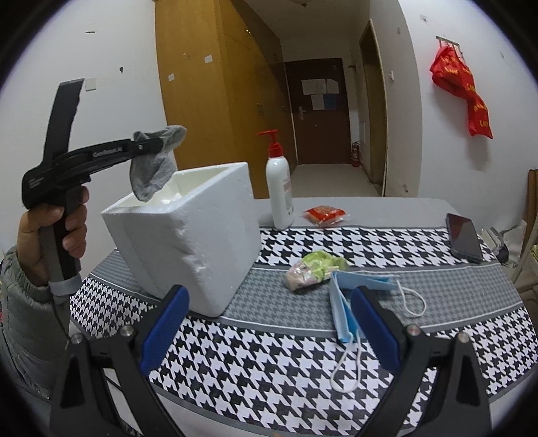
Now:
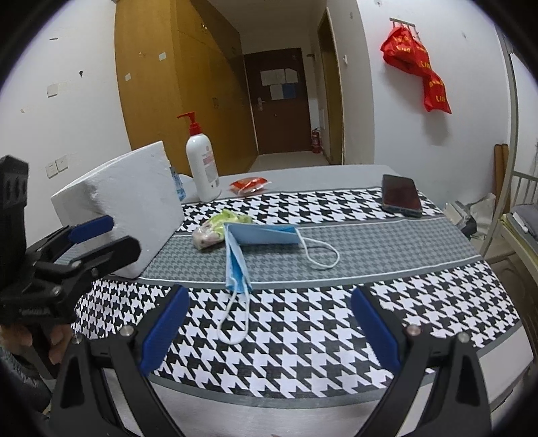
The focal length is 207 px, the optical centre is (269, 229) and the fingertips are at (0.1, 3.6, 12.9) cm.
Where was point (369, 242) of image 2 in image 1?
[445, 290]
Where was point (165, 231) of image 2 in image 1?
[246, 264]
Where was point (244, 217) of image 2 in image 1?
[335, 257]
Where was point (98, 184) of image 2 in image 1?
[186, 218]
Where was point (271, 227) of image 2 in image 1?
[372, 277]
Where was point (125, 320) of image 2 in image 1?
[213, 367]
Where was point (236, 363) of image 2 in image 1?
[351, 409]
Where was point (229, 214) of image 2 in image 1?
[323, 254]
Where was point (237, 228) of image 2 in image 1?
[342, 276]
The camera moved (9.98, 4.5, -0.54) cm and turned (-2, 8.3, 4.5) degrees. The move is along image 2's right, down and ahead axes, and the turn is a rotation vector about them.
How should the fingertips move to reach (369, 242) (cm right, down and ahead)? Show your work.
Match in image 1: (445, 290)
Lens distortion: too large to triangulate
Depth by eye: about 25.5 cm
Right of the camera: about 13.5 cm
Down from the camera: about 1.8 cm
Offset = (right, down, depth) - fingertips = (13.5, 1.8, 25.5) - (0.1, 3.6, 12.9) = (13.4, -1.8, 12.6) cm
Would closing now pinch that exact spot? no
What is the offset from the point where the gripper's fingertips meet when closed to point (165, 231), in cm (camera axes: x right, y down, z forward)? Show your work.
Match in image 1: (246, 264)
Lens distortion: too large to triangulate
Depth by eye: about 32.1 cm
Right of the camera: about -17.7 cm
Down from the camera: about 0.4 cm
Offset = (right, down, depth) - fingertips = (-17.7, 0.4, 32.1) - (0.1, 3.6, 12.9) = (-17.8, -3.2, 19.2) cm
Would closing now pinch that exact spot? no
